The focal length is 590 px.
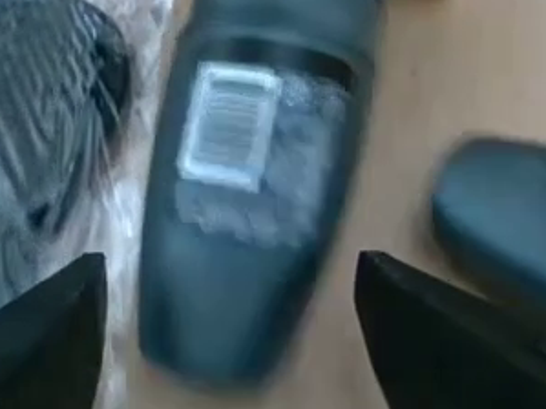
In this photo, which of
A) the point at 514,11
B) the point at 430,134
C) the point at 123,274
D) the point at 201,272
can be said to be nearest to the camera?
the point at 201,272

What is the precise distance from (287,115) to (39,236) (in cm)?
6.3

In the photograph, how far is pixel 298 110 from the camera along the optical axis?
11.6 centimetres

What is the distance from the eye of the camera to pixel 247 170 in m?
0.11

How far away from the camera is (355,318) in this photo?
130 mm

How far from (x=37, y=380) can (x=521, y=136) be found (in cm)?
12.8

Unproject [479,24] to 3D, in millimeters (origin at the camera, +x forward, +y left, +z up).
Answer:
(171, -56, 50)

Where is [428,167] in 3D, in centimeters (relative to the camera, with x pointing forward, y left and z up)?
(14.9, -3.6, 0.9)

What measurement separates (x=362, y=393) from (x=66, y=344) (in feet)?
0.22

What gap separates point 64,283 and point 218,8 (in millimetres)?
68

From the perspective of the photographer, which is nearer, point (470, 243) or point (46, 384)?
point (46, 384)

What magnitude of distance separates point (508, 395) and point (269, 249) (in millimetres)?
50

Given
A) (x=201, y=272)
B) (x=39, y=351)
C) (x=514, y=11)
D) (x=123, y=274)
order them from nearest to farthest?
1. (x=39, y=351)
2. (x=201, y=272)
3. (x=123, y=274)
4. (x=514, y=11)

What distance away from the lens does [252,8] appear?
120 mm

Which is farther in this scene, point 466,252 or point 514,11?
point 514,11

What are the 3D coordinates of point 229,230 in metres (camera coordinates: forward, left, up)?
(0.112, 0.009, -0.005)

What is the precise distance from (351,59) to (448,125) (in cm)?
4.4

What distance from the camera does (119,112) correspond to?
152 millimetres

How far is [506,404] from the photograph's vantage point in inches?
2.82

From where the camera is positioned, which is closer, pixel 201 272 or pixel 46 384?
pixel 46 384

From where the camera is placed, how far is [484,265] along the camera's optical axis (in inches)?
4.83

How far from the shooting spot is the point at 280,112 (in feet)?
0.38

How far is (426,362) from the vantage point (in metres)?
0.09
